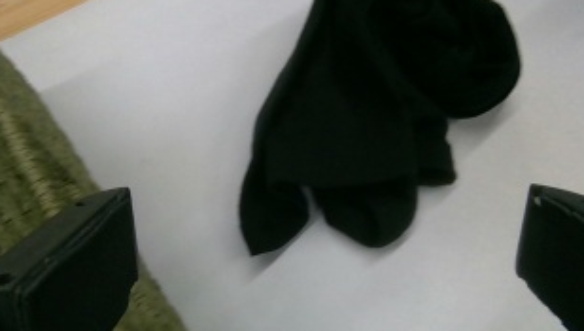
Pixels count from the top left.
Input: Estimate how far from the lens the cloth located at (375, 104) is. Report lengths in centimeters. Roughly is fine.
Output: 25 cm.
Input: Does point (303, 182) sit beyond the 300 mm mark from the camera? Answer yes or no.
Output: No.
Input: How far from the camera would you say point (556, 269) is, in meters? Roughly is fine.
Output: 0.08 m.
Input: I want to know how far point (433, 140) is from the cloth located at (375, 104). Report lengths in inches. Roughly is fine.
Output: 2 in.
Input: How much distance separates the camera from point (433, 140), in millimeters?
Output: 259 mm.
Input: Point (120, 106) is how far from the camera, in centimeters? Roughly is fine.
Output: 31 cm.
